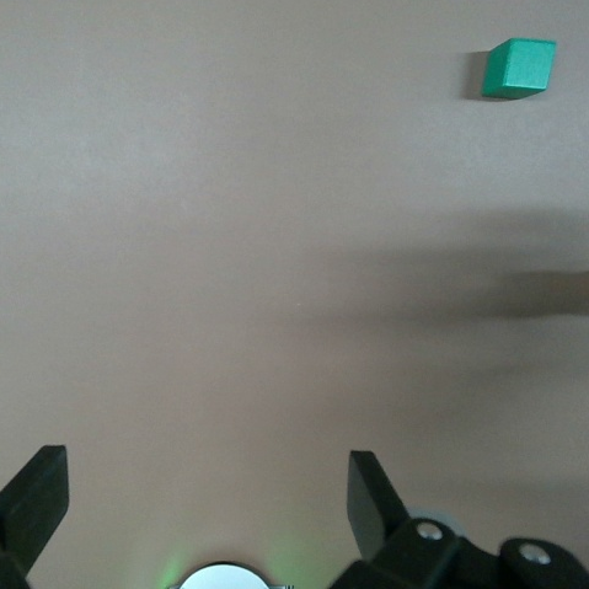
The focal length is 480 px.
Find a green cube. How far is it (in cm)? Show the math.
Location: (520, 63)
Endpoints: (515, 99), (521, 38)
Size in the image = sqrt((521 - 515)^2 + (99 - 38)^2) = 61 px
Actual size ≈ 6.4 cm
Depth = focal length * actual size / size in the image = 480 * 6.4 / 61 = 50.4 cm
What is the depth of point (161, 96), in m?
0.569
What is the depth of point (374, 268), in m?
0.608
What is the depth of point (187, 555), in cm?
71.0
